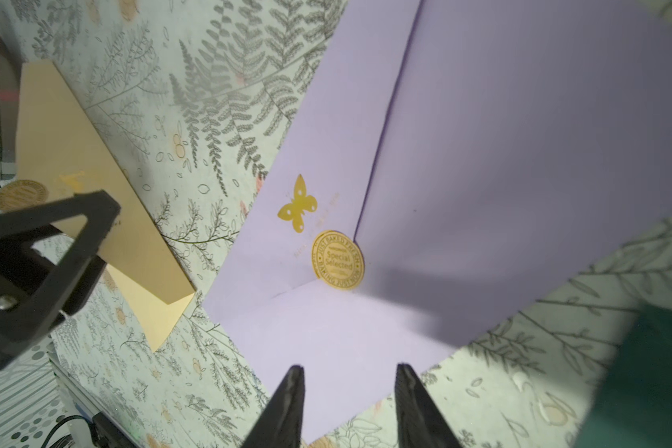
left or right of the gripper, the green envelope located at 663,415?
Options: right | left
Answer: right
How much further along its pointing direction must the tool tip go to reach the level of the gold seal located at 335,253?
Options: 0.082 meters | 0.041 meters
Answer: 0.041 meters
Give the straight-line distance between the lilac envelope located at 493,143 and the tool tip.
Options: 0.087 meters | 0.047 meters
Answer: 0.087 meters
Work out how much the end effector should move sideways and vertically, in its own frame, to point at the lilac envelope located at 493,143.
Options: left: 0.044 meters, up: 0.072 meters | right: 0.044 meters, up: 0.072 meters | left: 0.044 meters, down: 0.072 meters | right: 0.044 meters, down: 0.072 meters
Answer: right: 0.044 meters, up: 0.072 meters
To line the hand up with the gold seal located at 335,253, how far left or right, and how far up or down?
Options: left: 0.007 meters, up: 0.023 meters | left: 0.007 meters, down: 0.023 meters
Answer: left: 0.007 meters, up: 0.023 meters
